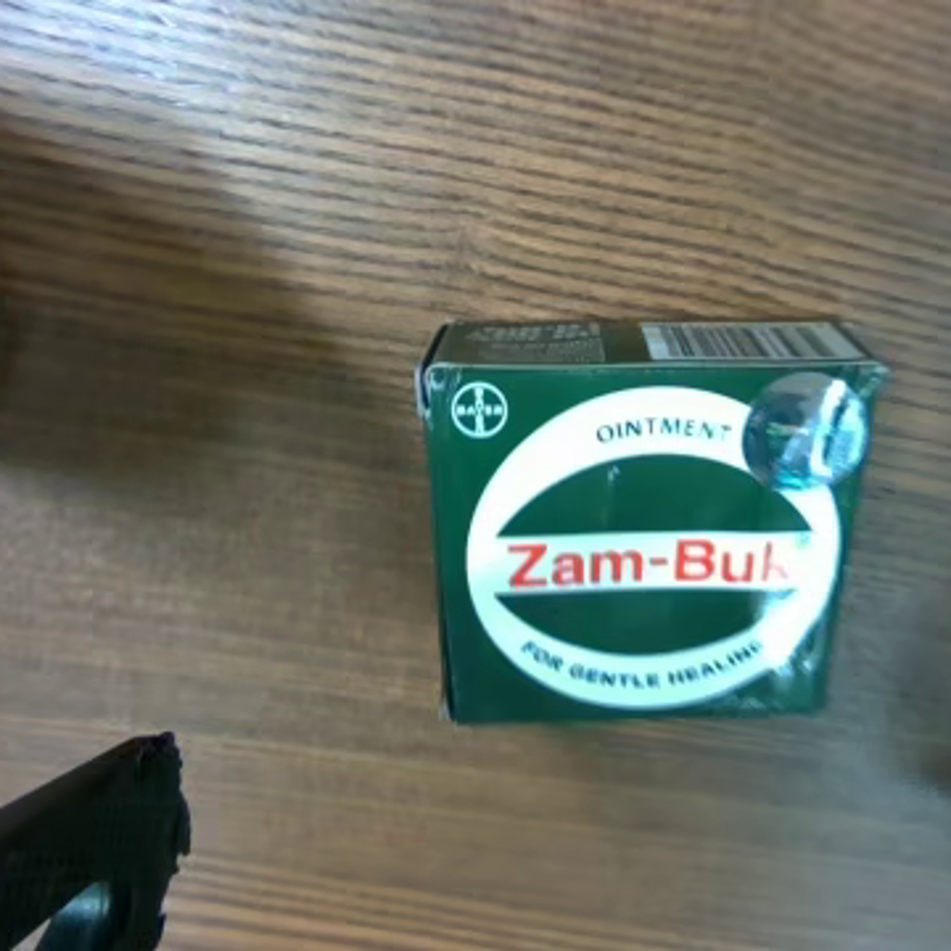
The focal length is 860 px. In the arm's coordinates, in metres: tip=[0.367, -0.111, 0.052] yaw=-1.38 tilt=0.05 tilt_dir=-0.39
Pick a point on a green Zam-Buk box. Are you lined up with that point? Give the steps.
Green Zam-Buk box: at (648, 447)
Spot straight below the gripper: (589, 593)
Error right in the picture ≈ 0.008 m
Error up in the picture ≈ 0.024 m
Picture right, in the arm's axes = (cos(yaw), sin(yaw)) = (cos(-1.38), sin(-1.38)) = (0.190, -0.982)
Picture up, in the arm's axes = (-sin(yaw), cos(yaw)) = (0.982, 0.190)
Move = error right * picture right + error up * picture up = 0.008 * (0.190, -0.982) + 0.024 * (0.982, 0.190) = (0.025, -0.003) m
Target = tip + move = (0.367, -0.111) + (0.025, -0.003) = (0.392, -0.114) m
Length of the move = sqrt(0.025^2 + (-0.003)^2) = 0.025 m
Lined up (within 0.02 m)? 0.025 >= 0.02, so no
